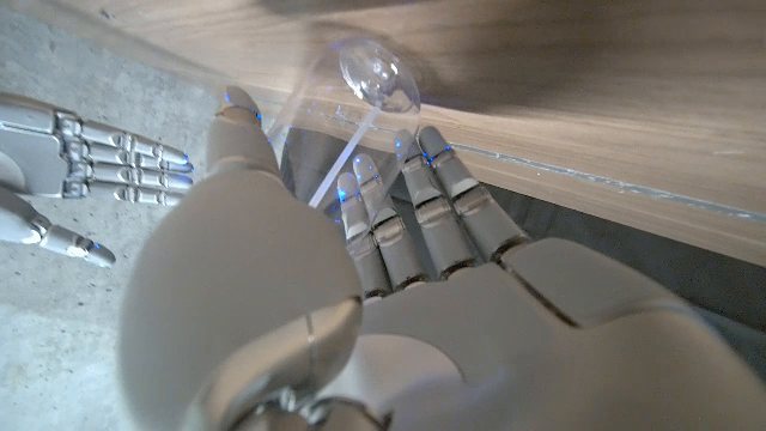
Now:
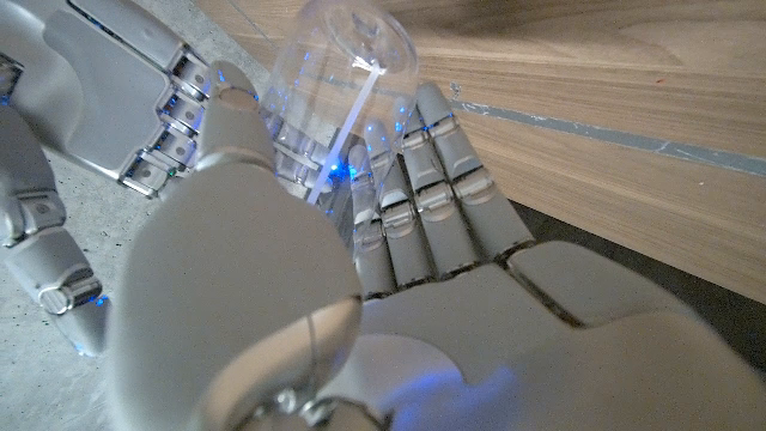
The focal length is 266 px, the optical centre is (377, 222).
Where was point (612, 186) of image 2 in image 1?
[493, 169]
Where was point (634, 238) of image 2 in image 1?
[537, 195]
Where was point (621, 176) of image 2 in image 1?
[492, 165]
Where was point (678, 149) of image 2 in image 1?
[506, 156]
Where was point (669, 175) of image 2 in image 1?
[517, 167]
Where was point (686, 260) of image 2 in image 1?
[576, 207]
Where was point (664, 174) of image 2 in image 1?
[513, 167]
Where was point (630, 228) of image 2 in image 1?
[527, 190]
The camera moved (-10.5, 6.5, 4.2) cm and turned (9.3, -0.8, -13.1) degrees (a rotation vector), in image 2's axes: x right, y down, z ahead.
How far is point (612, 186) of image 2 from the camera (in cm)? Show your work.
In image 1: (493, 169)
Lens distortion: small
With the camera's turn undone = (493, 169) rotated by (-9.3, 0.8, 13.1) degrees = (500, 240)
Disparity in x = 500 - 612 = -112 px
Pixels from centre = 500 - 377 = 123 px
Depth = (focal length * move right - pixels from centre * move ahead) / disparity = (266 * (-10.5) - 123 * 4.2) / (-112) = (-2793 - 516.6) / (-112) = -3309.6 / (-112) = 29.6 cm
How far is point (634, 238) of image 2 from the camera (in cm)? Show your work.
In image 1: (537, 195)
Lens distortion: small
With the camera's turn undone = (537, 195) rotated by (-9.3, 0.8, 13.1) degrees = (540, 276)
Disparity in x = 540 - 634 = -94 px
Pixels from centre = 540 - 377 = 163 px
Depth = (focal length * move right - pixels from centre * move ahead) / disparity = (266 * (-10.5) - 163 * 4.2) / (-94) = (-2793 - 684.6) / (-94) = -3477.6 / (-94) = 37.0 cm
